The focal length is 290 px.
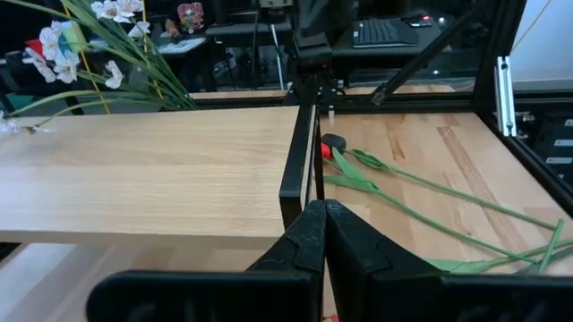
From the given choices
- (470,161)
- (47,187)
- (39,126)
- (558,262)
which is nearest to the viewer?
(47,187)

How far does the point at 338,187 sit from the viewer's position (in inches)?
17.27

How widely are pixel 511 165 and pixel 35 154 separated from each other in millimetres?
619

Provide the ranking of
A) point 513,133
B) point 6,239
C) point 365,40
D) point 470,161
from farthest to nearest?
1. point 365,40
2. point 513,133
3. point 470,161
4. point 6,239

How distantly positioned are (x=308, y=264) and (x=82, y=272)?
39.5cm

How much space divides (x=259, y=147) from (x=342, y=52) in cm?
73.9

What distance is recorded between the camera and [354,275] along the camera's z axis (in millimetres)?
67

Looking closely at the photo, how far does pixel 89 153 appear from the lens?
0.896ft

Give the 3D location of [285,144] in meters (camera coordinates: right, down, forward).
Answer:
(-0.004, -0.017, 0.255)

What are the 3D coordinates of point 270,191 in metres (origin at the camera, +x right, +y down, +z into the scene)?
(-0.013, 0.019, 0.200)

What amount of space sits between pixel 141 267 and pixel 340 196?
273 mm

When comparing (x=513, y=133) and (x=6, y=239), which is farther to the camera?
(x=513, y=133)

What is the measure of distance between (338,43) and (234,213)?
889mm

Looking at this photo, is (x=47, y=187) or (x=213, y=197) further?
(x=47, y=187)

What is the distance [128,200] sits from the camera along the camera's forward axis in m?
0.205

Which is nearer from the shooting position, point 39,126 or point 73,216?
point 73,216

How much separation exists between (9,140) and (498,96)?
74.0cm

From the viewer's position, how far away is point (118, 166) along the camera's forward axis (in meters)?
0.247

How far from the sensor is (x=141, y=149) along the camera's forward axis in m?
0.270

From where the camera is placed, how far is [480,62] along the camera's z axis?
0.573 metres

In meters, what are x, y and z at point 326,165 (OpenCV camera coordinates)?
(0.063, 0.002, 0.488)

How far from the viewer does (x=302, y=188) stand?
0.494 feet

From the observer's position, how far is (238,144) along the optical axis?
0.860ft
